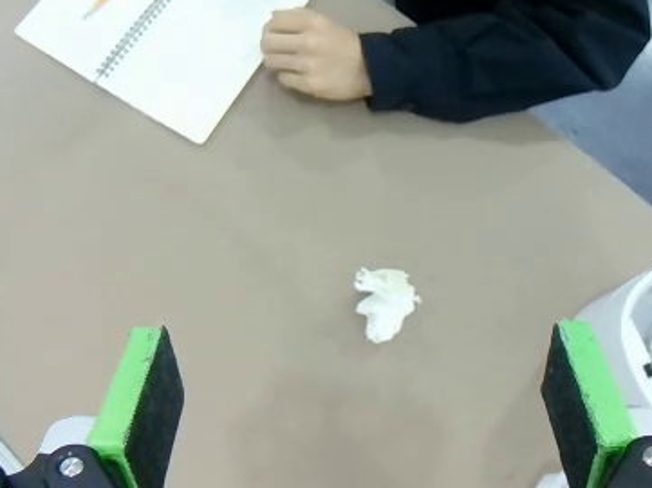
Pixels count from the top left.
Q: In a smallest-to-largest lineup, would putting the paper seen at 392,300 before the notebook be a mistake?
A. no
B. yes
A: A
Q: If the notebook slid sideways at a constant speed, which way, left or right, would get it out of the photo later?
A. left
B. right
A: B
Q: Which side of the image, left or right, is farther from the notebook?
A. right
B. left
A: A
